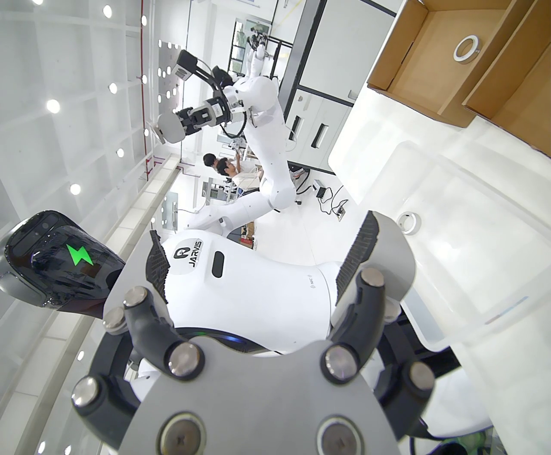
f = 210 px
### Distance from camera: which is greater, the spot at (317,72) or the spot at (153,213)?
spot at (153,213)

### Is the spot at (377,143) nearer to the camera than the spot at (246,12), or the other way round?
spot at (377,143)

### How far is the spot at (150,10) from where the picture was taken? In meters, please. Number only.
3.95

### Need depth of the spot at (110,165) from the camera. In meters, please. Number only.
4.30

### How far does the camera sit from the spot at (229,308)? In meters, please. Number only.
0.39

### How far is the spot at (246,12) away from the spot at (229,308)? In meters, please. Number only.
5.81

